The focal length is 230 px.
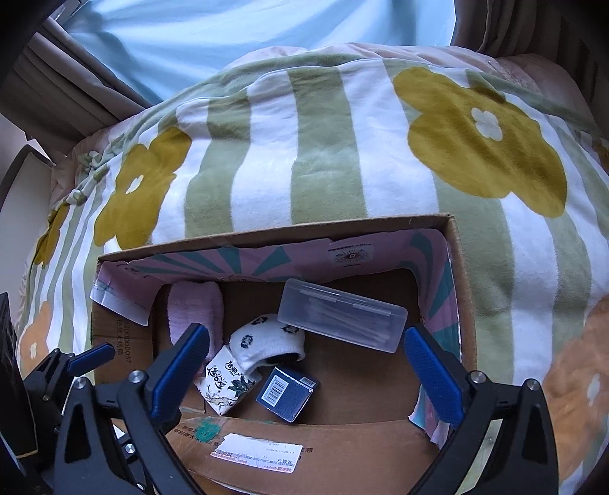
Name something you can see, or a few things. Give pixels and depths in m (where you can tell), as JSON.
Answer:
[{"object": "open cardboard box", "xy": [462, 289], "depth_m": 0.099}, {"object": "blanket", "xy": [324, 152], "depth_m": 0.251}, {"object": "clear plastic case", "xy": [340, 318]}, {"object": "shipping label", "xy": [257, 453], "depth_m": 0.128}, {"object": "barcode", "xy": [274, 390], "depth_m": 0.170}, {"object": "printed tissue pack", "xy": [226, 388], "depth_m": 0.189}]

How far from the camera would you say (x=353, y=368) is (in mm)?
185

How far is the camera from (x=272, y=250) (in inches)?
5.63

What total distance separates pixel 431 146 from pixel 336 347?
23.4 cm

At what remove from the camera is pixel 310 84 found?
279 mm

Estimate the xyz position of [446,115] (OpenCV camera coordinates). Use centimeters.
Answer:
(17.6, -18.0, 21.0)

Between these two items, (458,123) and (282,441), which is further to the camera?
(458,123)

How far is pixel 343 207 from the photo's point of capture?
20.8cm

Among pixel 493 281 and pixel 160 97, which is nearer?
pixel 493 281

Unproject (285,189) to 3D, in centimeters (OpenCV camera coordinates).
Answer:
(-2.0, -7.1, 22.7)

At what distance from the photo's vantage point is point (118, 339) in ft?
0.615

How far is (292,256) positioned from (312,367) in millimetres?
110

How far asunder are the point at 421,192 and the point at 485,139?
0.141m

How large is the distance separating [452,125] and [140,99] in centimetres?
87.7

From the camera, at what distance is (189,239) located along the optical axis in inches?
5.66

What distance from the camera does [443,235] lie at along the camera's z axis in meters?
0.113

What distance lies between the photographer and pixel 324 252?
0.145m

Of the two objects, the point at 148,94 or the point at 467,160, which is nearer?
the point at 467,160
